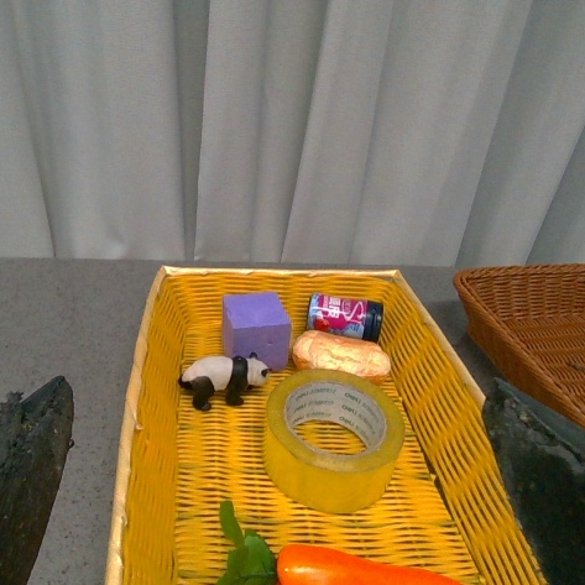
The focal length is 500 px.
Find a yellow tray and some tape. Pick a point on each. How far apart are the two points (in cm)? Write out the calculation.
Yellow tray: pixel (442, 518), depth: about 38.0 cm
Tape: pixel (334, 482), depth: about 35.9 cm
Gap in the image plane: about 9.6 cm
Depth gap = 38.0 - 35.9 = 2.1 cm
Total distance = sqrt(gap in the image plane^2 + depth gap^2) = sqrt(9.6^2 + 2.1^2) = 9.8 cm
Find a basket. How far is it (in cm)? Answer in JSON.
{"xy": [546, 322], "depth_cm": 60.6}
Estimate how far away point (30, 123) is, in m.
0.603
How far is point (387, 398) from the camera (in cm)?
41.4
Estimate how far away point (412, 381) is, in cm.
48.1
